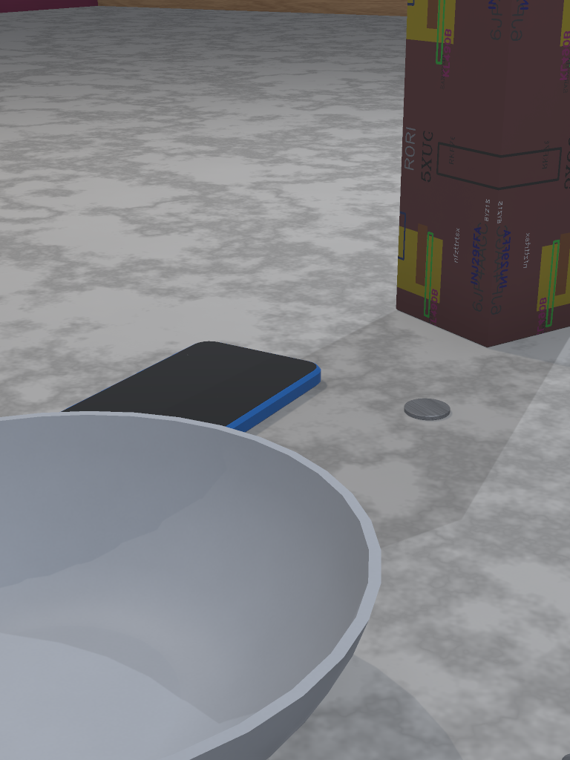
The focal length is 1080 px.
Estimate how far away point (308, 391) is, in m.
0.494
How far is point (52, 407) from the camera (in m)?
0.477
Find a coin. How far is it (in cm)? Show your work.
Pixel: (427, 409)
Opposite edges: (404, 409), (450, 409)
Size in the image = 450 - 404 = 46 px
Actual size ≈ 2.0 cm
Distance = focal length · actual size / size in the image = 1080 · 2.0 / 46 = 47.0 cm
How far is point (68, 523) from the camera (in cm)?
34.1
